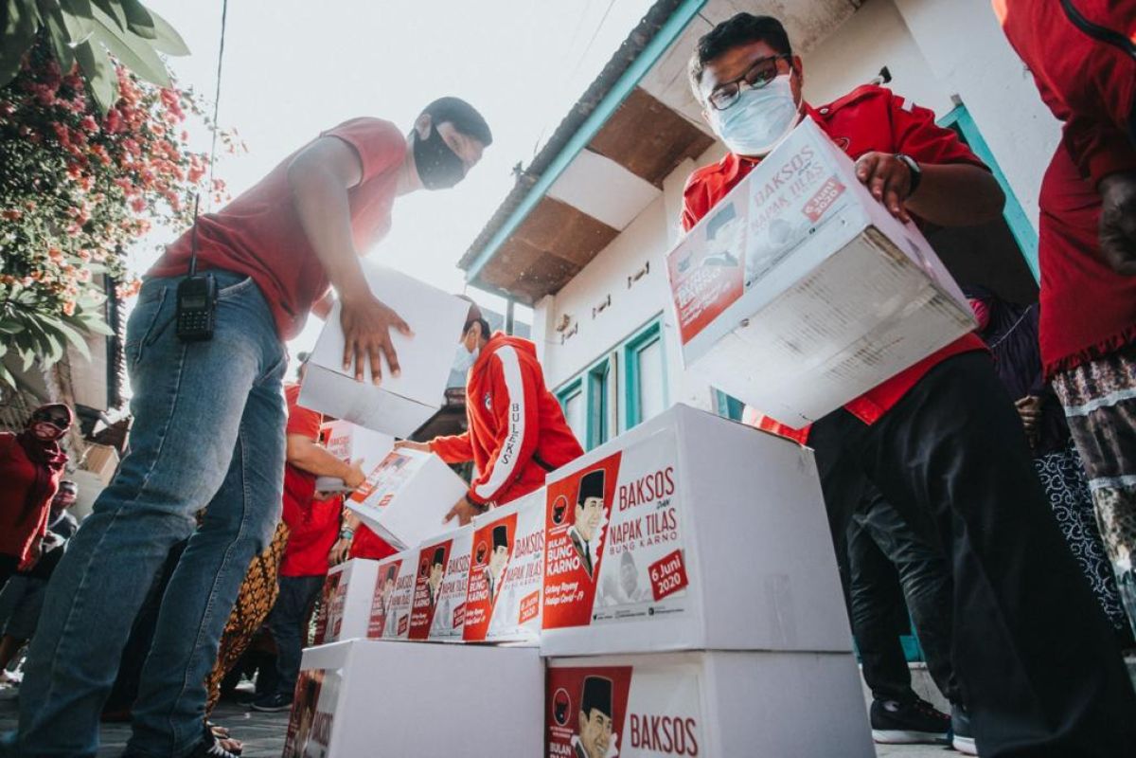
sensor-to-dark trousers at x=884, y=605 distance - 152.7 cm.
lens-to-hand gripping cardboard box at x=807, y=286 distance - 78.0 cm.
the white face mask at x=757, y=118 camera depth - 108.8 cm.
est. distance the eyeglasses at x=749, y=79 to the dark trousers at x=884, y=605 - 121.0 cm.
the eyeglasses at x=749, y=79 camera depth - 110.1 cm.
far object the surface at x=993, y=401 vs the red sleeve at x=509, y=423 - The red sleeve at x=509, y=423.
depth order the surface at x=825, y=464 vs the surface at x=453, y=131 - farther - The surface at x=453, y=131.
